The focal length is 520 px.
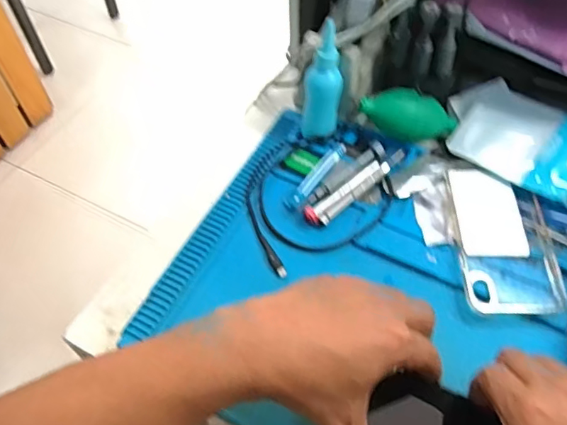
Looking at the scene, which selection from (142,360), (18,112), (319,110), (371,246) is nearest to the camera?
(142,360)

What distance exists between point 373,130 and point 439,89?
0.079 meters

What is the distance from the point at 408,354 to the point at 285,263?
163 millimetres

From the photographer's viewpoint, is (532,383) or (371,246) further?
(371,246)

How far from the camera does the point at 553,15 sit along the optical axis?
49.1 centimetres

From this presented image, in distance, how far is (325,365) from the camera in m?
0.307

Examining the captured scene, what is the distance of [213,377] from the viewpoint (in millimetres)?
305

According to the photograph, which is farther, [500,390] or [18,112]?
[18,112]

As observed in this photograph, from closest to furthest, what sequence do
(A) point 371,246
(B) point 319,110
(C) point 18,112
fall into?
(A) point 371,246, (B) point 319,110, (C) point 18,112

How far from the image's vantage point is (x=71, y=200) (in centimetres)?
163.7

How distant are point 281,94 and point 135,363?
1.216 feet

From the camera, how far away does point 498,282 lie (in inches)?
17.55

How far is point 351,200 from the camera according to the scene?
0.500 meters

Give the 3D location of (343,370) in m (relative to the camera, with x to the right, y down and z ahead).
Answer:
(0.035, 0.093, 0.309)

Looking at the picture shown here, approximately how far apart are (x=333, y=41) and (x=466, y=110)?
16.1cm

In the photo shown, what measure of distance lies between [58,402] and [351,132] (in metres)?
0.370

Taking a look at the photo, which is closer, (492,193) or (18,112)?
(492,193)

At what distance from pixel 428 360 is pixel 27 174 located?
1.504 m

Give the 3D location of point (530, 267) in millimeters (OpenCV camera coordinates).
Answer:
(214, 48, 455)

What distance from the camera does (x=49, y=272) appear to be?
162.8 centimetres

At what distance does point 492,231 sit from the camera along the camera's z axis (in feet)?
1.551

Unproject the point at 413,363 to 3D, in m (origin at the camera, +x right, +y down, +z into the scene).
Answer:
(0.085, 0.099, 0.341)

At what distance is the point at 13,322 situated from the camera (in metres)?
1.572
